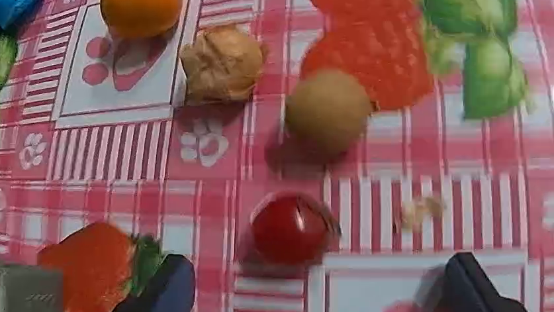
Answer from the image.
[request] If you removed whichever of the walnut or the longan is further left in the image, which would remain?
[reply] the longan
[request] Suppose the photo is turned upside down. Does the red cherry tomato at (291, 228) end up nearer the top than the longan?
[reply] yes
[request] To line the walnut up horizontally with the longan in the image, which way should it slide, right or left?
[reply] right
